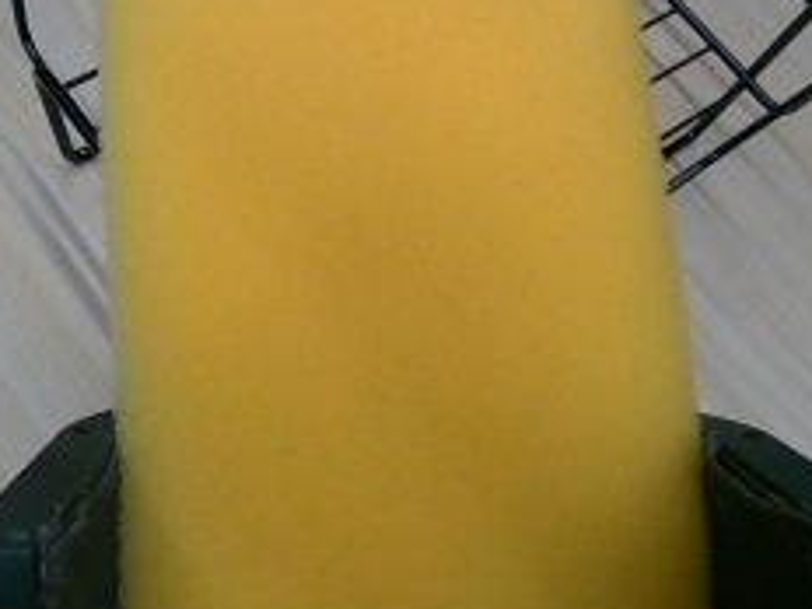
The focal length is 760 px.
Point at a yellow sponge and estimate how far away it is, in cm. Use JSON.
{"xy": [414, 540], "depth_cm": 8.4}
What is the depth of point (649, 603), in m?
0.08
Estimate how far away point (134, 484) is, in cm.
8.5
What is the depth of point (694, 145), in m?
0.28
